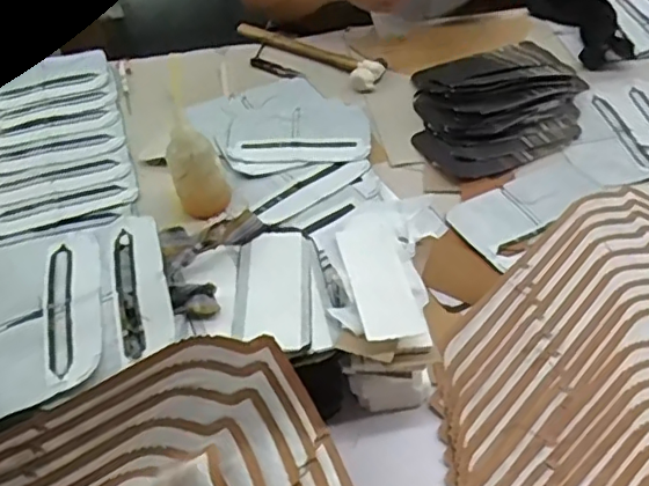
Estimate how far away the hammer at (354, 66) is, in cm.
107.2
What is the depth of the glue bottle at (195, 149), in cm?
77.2
